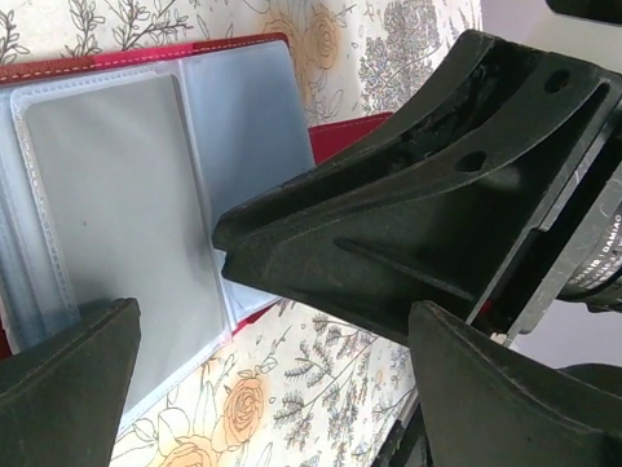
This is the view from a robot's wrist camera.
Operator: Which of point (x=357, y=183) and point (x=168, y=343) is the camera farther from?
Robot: point (x=357, y=183)
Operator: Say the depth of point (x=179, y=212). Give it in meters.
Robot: approximately 0.173 m
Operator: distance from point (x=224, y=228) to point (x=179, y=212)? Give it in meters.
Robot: approximately 0.018 m
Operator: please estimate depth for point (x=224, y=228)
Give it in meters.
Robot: approximately 0.186 m
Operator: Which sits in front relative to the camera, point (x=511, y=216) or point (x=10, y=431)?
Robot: point (x=10, y=431)
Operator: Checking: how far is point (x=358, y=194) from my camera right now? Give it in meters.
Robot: approximately 0.170 m
